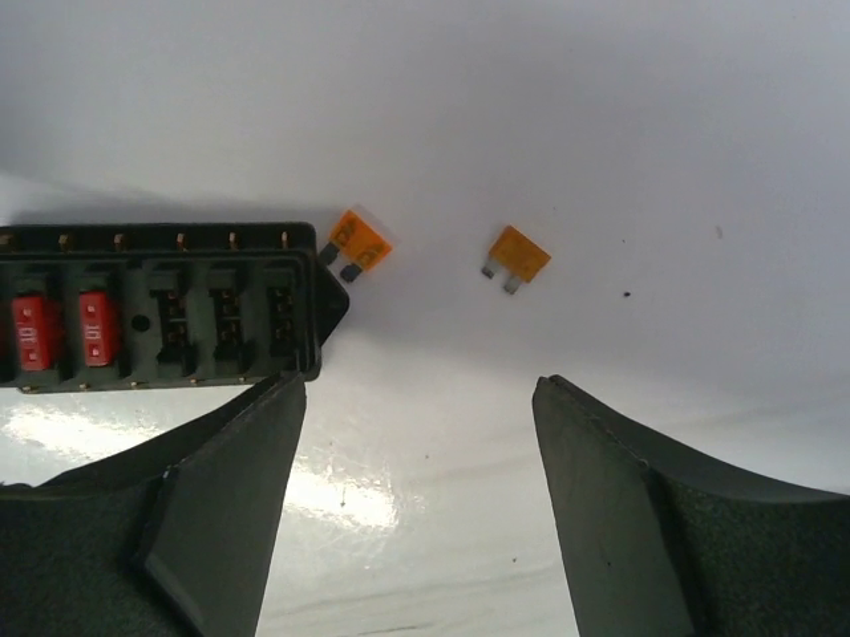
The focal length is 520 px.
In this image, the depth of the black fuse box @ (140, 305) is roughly 6.0 inches.
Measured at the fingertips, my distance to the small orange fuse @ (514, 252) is 2.5 inches.
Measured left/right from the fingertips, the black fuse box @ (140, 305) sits 3.1 inches left.
